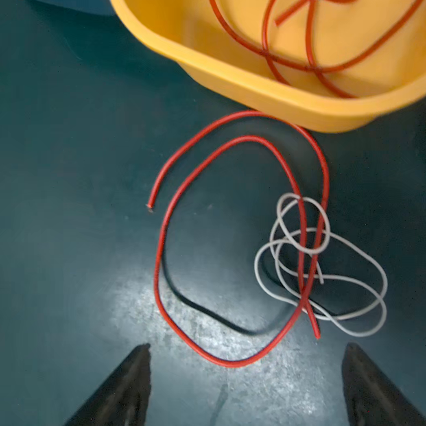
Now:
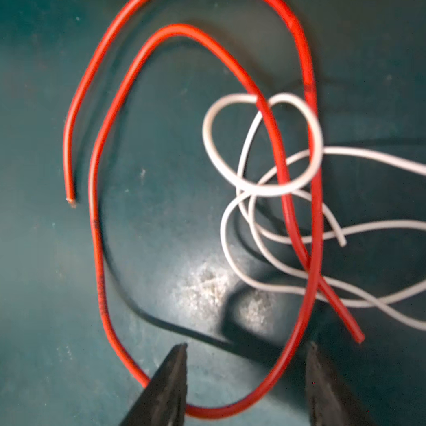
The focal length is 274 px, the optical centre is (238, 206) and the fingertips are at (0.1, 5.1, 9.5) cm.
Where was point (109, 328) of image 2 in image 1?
[157, 296]
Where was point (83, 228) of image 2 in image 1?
[152, 228]
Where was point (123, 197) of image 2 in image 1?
[190, 217]
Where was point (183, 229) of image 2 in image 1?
[226, 249]
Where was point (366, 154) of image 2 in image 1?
[344, 241]
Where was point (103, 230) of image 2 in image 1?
[168, 233]
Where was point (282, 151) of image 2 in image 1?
[305, 225]
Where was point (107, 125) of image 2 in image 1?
[198, 171]
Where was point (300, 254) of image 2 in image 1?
[300, 283]
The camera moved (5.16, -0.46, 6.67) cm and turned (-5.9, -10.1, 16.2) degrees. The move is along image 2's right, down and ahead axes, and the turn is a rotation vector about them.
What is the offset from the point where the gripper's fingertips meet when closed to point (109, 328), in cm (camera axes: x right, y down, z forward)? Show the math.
Same point in image 1: (157, 296)
Lens distortion: small
With the camera's turn undone = (157, 296) rotated by (5.9, 10.1, -16.2) degrees = (231, 275)
Parallax in x = 231 − 109 = 122 px
Pixels from centre = 231 − 238 = -7 px
Depth = (focal length × move right − pixels from centre × move ahead) / parallax = (274 × 5.16 − (-7) × 6.67) / 122 = (1413.84 − (-46.69)) / 122 = 1460.53 / 122 = 12.0 cm
Right of the camera ≈ -5.7 cm
Down from the camera ≈ 5.0 cm
From the fingertips = (right, down, depth) − fingertips = (-5.7, 5.0, 12.0) − (0.1, 5.1, 9.5) = (-5.8, -0.1, 2.5) cm
If I closed now, would that point be between the fingertips? no
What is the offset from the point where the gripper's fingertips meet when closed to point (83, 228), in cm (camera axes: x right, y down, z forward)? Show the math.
Same point in image 1: (152, 228)
Lens distortion: small
With the camera's turn undone = (152, 228) rotated by (5.9, 10.1, -16.2) degrees = (208, 215)
Parallax in x = 208 − 83 = 125 px
Pixels from centre = 208 − 238 = -30 px
Depth = (focal length × move right − pixels from centre × move ahead) / parallax = (274 × 5.16 − (-30) × 6.67) / 125 = (1413.84 − (-200.1)) / 125 = 1613.94 / 125 = 12.9 cm
Right of the camera = (x − centre x) × depth / focal length = (83 − 238) × 12.9 / 274 = -7.3 cm
Down from the camera = (y − centre y) × depth / focal length = (228 − 206) × 12.9 / 274 = 1.0 cm
From the fingertips = (right, down, depth) − fingertips = (-7.3, 1.0, 12.9) − (0.1, 5.1, 9.5) = (-7.4, -4.1, 3.4) cm
If I closed now, would that point be between the fingertips? no
